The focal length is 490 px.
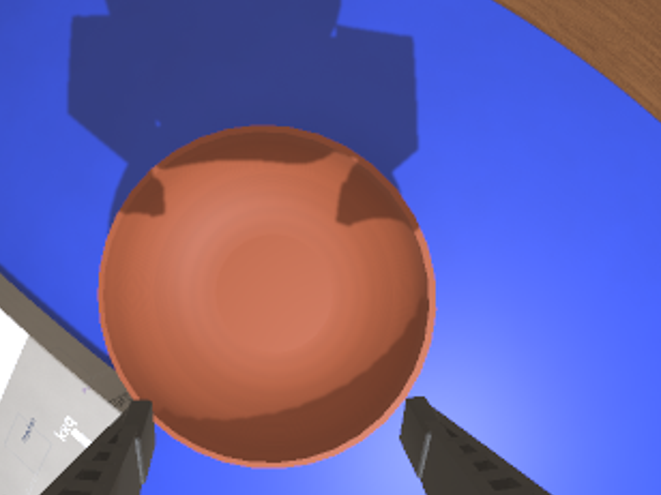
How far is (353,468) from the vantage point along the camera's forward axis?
243 millimetres

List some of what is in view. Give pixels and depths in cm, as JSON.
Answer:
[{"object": "bowl", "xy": [267, 296], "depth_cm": 24.3}]

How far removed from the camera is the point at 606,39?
1.131 meters

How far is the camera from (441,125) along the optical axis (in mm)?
241

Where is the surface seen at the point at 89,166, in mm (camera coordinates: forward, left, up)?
(255, 136, 49)

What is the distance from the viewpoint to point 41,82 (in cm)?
25.8

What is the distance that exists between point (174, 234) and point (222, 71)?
0.303ft

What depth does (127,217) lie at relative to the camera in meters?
0.211

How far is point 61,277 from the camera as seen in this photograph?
0.256 meters

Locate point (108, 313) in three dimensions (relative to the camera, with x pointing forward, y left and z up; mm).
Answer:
(210, 103, -30)

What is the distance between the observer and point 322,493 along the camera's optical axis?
0.802 feet

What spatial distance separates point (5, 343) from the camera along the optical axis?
8.85 inches
